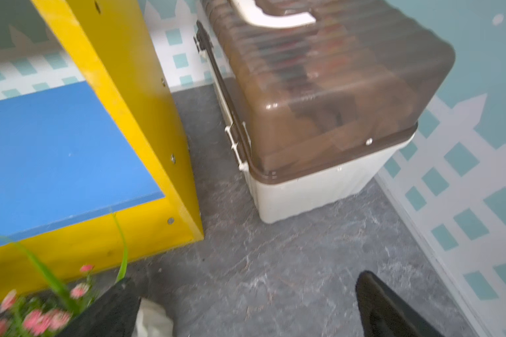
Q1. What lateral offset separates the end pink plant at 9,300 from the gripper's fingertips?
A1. Probably 16.1 centimeters left.

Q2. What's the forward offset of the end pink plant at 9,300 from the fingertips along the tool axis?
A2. Approximately 3.4 centimeters.

